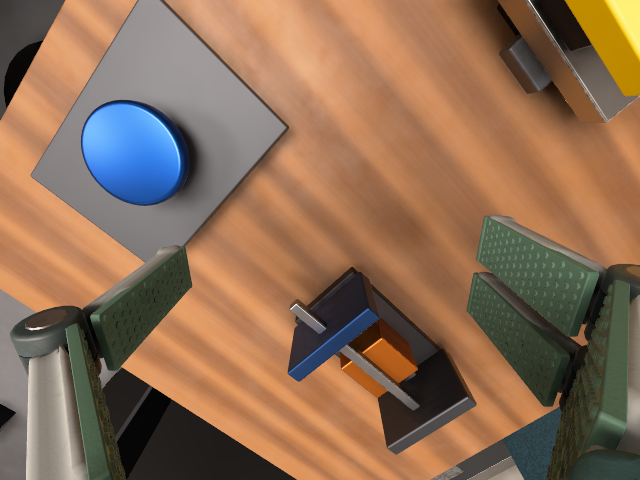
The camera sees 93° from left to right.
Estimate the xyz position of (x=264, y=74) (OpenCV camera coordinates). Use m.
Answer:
(-0.043, -0.127, 0.232)

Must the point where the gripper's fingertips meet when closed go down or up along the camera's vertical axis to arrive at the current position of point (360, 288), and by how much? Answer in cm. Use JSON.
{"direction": "down", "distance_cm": 2.5}

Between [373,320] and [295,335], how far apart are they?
0.301ft

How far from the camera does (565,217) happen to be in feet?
0.878

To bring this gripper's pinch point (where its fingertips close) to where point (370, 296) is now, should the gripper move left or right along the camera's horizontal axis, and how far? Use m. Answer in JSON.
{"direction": "right", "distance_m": 0.035}

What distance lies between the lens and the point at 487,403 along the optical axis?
0.348 metres

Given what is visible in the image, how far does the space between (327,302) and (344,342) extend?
0.055 metres

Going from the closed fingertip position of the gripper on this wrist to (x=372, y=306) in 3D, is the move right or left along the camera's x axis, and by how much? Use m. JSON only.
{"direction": "right", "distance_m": 0.034}

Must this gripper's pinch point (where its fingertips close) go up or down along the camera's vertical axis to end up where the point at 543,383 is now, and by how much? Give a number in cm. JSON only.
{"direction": "down", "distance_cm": 4.2}

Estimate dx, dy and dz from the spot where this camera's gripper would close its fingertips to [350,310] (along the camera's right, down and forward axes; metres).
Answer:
(0.018, 0.040, 0.063)

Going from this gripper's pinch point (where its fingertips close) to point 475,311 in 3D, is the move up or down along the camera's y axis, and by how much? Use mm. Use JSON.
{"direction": "down", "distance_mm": 26}

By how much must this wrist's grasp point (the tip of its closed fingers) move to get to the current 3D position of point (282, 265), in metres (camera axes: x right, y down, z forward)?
(-0.042, 0.009, 0.115)

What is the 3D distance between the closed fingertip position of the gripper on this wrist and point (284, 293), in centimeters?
13.8

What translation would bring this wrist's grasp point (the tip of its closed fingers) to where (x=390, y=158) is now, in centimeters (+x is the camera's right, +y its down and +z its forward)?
(5.3, -8.3, 7.7)

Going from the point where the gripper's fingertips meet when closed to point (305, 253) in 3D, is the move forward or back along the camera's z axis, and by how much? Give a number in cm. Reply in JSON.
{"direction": "forward", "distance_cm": 11.0}

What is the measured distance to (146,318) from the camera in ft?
0.448

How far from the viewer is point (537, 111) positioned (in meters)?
0.237

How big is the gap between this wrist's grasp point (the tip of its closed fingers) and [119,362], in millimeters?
107

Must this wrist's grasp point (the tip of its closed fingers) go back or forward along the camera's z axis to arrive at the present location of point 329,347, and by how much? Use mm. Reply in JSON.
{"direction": "forward", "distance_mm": 59}

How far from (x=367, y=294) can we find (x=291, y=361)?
86mm
